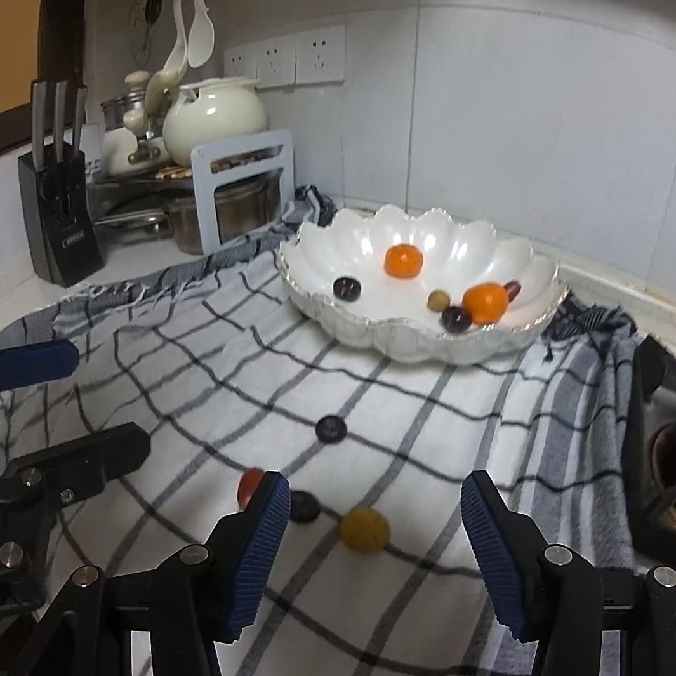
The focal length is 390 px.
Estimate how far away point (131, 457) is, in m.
0.11
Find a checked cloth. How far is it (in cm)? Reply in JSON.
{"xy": [419, 572], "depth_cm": 19.6}
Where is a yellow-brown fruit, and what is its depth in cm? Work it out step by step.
Location: (364, 529)
Opposite edges: (341, 518), (388, 543)
Apparent size = sqrt((388 - 341)^2 + (543 - 518)^2) = 53 px
Actual size: about 2.9 cm
Distance = focal length * actual size / apparent size = 390 * 2.9 / 53 = 21.3 cm
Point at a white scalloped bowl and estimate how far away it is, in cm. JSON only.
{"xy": [407, 343], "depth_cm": 28.0}
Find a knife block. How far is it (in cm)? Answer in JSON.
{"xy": [59, 216], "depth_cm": 40.5}
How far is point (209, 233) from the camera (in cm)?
45.0
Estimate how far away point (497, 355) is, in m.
0.35
